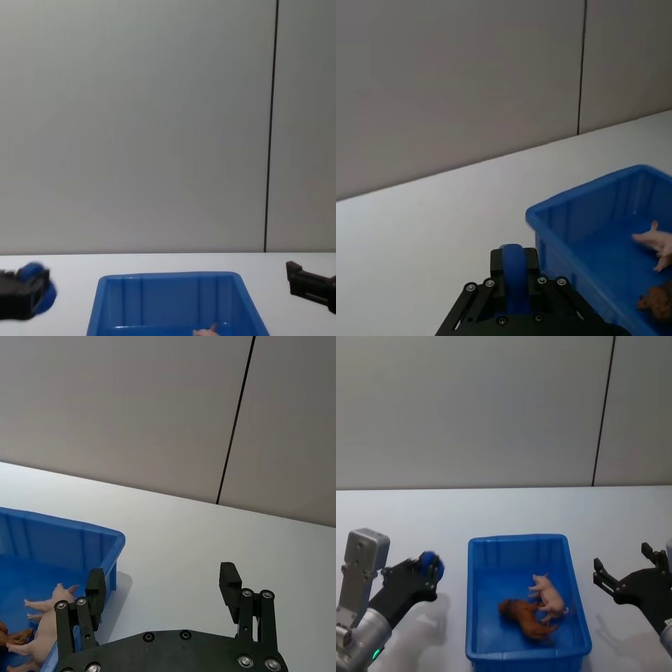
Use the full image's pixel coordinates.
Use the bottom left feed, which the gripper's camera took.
Am I right that point column 205, row 572 is closer to the camera than point column 185, row 425, or not? True or false?
True.

Distance of point column 145, row 503 relative to point column 328, row 495 in centimetres?
Approximately 31.5 cm.

What's the straight distance from point column 267, row 511 over to point column 185, row 425 in centimetres?
Approximately 21.8 cm.

